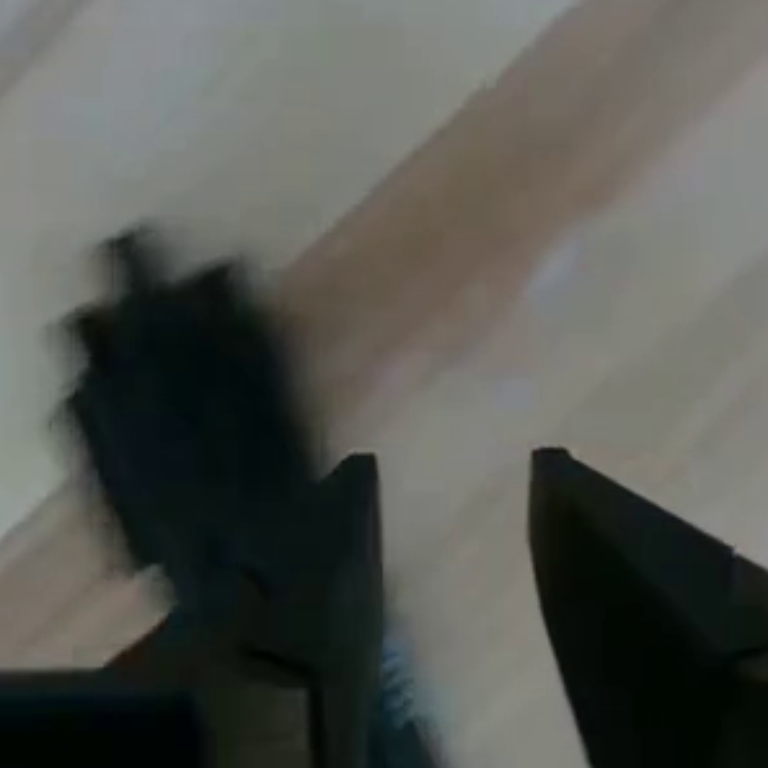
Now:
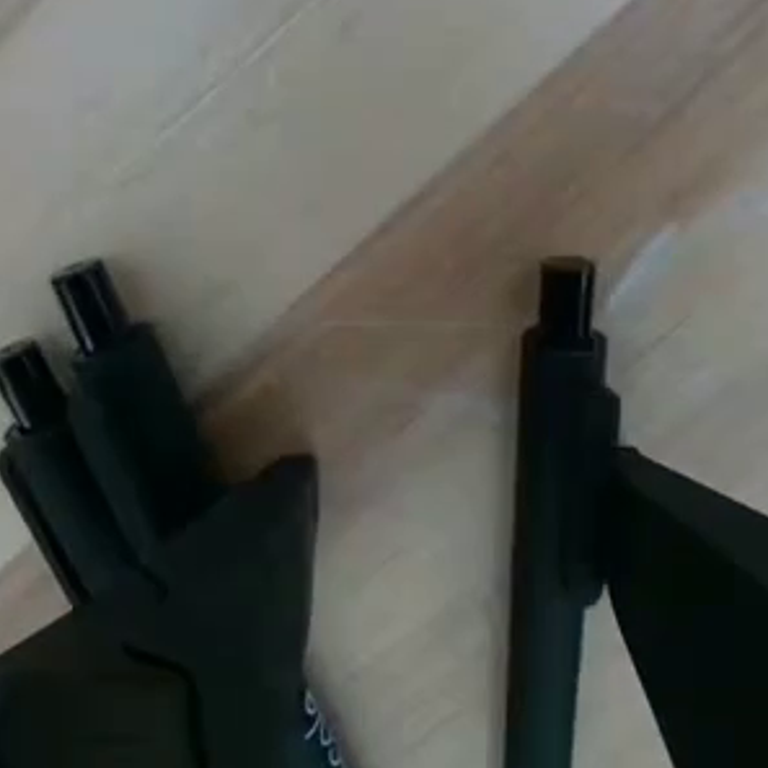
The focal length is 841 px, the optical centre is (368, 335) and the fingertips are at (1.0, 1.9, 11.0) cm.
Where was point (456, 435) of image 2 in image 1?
[415, 397]
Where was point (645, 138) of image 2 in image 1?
[567, 136]
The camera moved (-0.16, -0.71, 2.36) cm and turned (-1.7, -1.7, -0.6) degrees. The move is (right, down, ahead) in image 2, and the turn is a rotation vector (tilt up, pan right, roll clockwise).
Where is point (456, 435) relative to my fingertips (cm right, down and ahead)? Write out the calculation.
Match in image 1: (415, 397)
Lens distortion: small
With the camera's turn undone = (415, 397) rotated by (1.7, 1.7, 0.6) degrees = (439, 373)
Shift in y = 373 − 435 = -62 px
Pixels from centre = 373 − 335 = 38 px
Depth = (focal length × move down − pixels from centre × move ahead) ÷ shift = (841 × (-0.71) − 38 × 2.36) ÷ (-62) = (-597.11 − 89.68) ÷ (-62) = -686.79 ÷ (-62) = 11.1 cm
Right of the camera = (x − centre x) × depth ÷ focal length = (456 − 368) × 11.1 ÷ 841 = 1.2 cm
Down from the camera = (y − centre y) × depth ÷ focal length = (435 − 335) × 11.1 ÷ 841 = 1.3 cm
Offset = (right, down, depth) − fingertips = (1.2, 1.3, 11.1) − (1.0, 1.9, 11.0) = (0.2, -0.6, 0.1) cm
Between the fingers? yes
